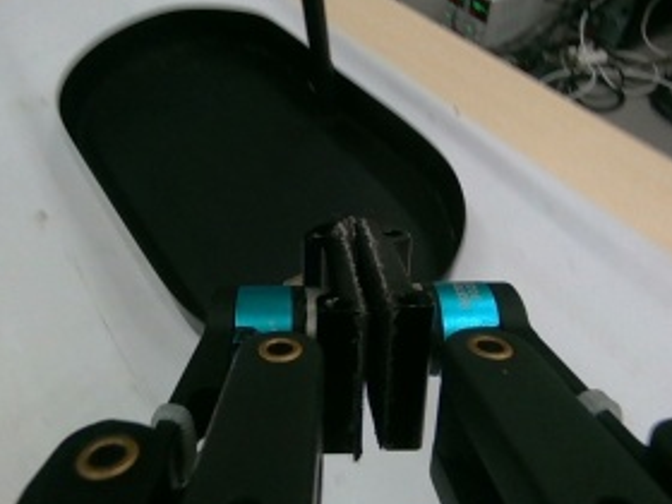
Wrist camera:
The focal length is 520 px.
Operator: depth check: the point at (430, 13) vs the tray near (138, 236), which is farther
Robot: The point at (430, 13).
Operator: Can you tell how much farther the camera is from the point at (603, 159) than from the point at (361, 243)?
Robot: 22.9 centimeters.
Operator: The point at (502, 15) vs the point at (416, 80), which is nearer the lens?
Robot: The point at (416, 80).
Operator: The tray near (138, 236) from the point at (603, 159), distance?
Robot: 27.7 centimeters.
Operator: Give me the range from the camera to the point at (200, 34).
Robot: 37.9 centimeters.
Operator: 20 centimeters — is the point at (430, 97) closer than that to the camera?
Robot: No.
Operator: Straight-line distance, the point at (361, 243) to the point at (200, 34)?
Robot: 34.0 centimeters.
